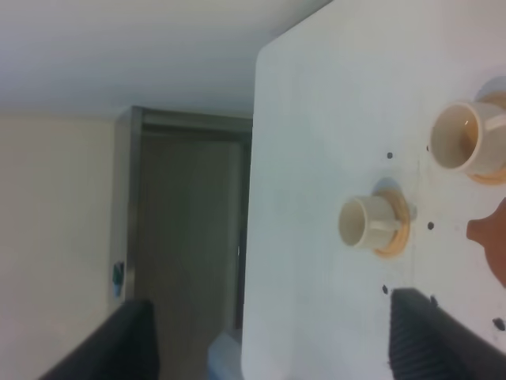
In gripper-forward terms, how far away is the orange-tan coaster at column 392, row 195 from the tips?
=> 34.4cm.
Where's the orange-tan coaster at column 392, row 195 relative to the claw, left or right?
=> Right.
